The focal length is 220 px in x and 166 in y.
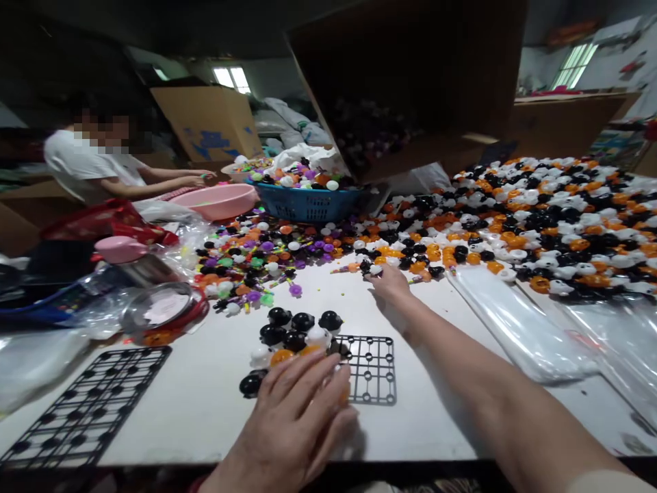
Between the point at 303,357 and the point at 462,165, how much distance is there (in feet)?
3.865

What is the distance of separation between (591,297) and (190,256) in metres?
1.051

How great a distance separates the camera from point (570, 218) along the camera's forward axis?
559mm

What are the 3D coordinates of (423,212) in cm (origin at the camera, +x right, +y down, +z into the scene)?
(33.1, -15.7, 71.5)

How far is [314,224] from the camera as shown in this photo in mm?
713

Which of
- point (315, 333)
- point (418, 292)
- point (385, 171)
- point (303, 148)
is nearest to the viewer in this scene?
point (315, 333)

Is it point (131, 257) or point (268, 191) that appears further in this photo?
point (268, 191)

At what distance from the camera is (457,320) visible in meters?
0.441

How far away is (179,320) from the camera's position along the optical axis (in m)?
0.539

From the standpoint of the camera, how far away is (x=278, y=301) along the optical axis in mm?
564

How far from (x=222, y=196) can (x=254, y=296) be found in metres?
0.686

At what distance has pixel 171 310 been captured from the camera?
0.555 meters

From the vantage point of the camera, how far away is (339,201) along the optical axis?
0.646 metres

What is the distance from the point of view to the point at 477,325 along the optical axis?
1.358 ft

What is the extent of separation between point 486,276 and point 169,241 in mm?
912

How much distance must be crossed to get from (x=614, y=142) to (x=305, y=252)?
2.785 metres

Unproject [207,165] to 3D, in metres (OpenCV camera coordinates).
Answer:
(-0.973, -0.889, 1.953)

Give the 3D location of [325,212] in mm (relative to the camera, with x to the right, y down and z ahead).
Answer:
(-5, -136, 660)

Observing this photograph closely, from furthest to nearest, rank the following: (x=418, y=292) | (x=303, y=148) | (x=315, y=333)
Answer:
1. (x=303, y=148)
2. (x=418, y=292)
3. (x=315, y=333)

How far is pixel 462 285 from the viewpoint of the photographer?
49.1 centimetres

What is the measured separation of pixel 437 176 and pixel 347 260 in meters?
0.593

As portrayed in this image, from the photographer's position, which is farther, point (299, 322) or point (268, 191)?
point (268, 191)

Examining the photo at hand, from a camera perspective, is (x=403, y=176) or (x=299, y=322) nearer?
(x=299, y=322)
